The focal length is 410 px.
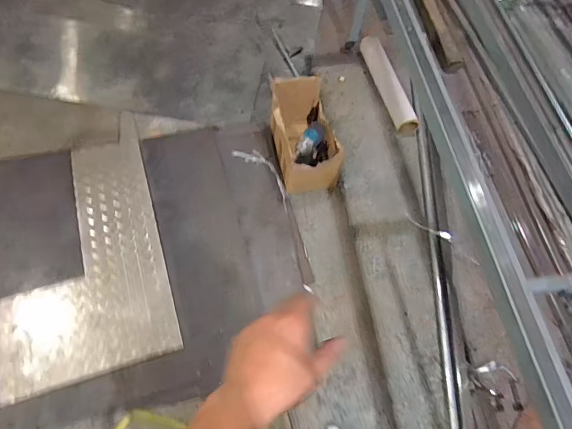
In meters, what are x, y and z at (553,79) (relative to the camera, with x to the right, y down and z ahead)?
(1.250, -0.628, 1.918)

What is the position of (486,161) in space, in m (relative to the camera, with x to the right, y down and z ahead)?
(0.855, -0.224, 1.753)

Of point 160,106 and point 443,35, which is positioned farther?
point 443,35

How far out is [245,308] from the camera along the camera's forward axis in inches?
52.69

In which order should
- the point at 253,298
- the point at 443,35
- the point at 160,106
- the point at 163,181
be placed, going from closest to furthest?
the point at 253,298 < the point at 163,181 < the point at 160,106 < the point at 443,35

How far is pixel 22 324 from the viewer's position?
4.139ft

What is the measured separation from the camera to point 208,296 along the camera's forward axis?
1.35 meters

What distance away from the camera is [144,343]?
4.114ft

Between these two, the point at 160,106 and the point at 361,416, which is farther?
the point at 160,106

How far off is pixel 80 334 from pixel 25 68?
134.7 centimetres

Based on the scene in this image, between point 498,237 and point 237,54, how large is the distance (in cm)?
161.9

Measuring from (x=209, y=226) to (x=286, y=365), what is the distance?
1.14 m

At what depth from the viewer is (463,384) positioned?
4.127 feet

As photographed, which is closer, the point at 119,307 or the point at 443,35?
the point at 119,307

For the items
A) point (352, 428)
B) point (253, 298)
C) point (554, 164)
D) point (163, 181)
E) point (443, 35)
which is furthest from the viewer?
point (443, 35)

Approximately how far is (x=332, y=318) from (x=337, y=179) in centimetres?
51.1

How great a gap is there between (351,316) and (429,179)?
2.215 feet

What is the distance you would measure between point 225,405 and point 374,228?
1.27 metres

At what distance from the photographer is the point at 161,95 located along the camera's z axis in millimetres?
1871

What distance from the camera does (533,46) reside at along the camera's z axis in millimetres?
2151

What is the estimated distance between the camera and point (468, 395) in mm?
1241

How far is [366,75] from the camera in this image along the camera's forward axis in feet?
6.58

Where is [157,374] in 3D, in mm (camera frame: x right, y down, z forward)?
(-378, 470, 1222)
